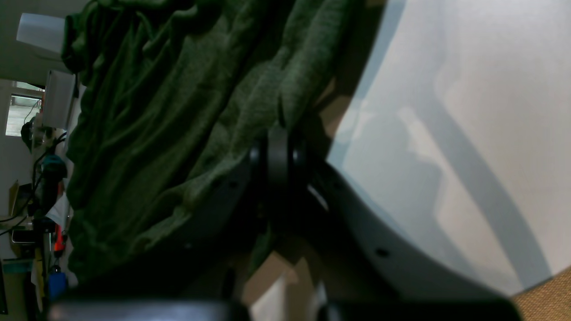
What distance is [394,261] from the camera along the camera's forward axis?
0.054 meters

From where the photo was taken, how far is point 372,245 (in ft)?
0.194

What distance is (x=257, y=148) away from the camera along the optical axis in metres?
0.095

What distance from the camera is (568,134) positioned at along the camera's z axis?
7.7 cm

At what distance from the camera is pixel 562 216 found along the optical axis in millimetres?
77

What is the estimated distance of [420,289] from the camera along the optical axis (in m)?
0.047

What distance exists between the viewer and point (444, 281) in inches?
1.93

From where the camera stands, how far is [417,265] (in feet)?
0.174
